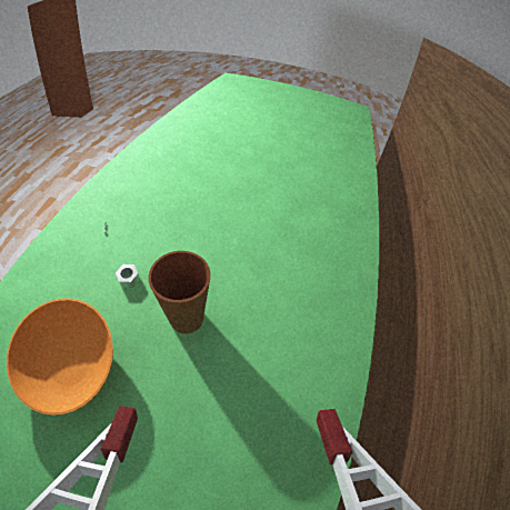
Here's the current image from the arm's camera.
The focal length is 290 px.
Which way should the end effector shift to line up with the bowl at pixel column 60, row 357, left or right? Left
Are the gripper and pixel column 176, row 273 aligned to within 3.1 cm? No
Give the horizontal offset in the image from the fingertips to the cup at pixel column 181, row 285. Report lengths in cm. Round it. 6 cm to the left
